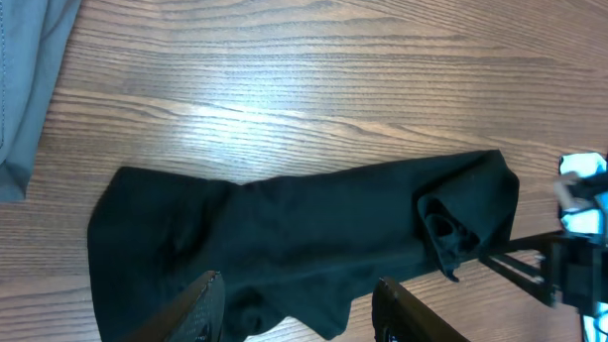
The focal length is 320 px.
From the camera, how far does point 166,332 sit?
0.194 ft

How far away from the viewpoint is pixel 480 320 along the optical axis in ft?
1.546

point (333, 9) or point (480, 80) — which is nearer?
point (333, 9)

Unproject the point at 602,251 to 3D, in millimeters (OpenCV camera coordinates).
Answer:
(269, 73, 290)

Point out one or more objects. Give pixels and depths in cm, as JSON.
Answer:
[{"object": "grey shorts", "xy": [17, 74], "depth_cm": 19.1}]

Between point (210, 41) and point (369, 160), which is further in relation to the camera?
point (369, 160)

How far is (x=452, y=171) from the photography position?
1.343 ft

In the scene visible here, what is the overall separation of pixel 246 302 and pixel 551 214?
485 millimetres

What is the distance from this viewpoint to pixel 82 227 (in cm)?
27.7

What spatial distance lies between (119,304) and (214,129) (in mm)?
180

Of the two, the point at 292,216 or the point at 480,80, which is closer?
the point at 292,216

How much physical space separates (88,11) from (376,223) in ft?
1.120

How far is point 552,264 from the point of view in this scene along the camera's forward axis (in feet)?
0.990

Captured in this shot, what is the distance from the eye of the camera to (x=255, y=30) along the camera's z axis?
0.313m

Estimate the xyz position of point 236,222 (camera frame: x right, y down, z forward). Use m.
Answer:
(-0.066, 0.050, 0.314)

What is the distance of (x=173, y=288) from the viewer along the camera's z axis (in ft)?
0.956

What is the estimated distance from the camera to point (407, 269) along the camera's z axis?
40.1cm

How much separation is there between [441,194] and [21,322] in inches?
16.99
